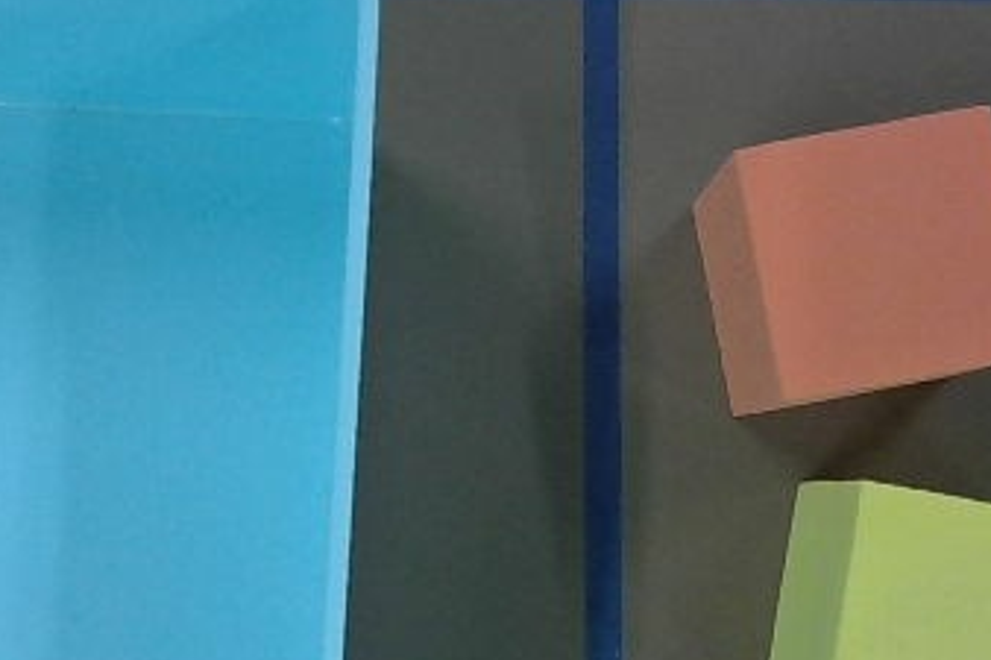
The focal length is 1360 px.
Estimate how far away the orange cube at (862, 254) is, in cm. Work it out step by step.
Actual size ≈ 6.1 cm
Edges: (838, 131), (888, 387)
Size in the image = sqrt((888 - 838)^2 + (387 - 131)^2) = 261 px
Distance = focal length * actual size / size in the image = 1360 * 6.1 / 261 = 31.8 cm
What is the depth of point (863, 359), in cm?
31.8
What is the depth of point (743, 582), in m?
0.370
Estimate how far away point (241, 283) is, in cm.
36.7
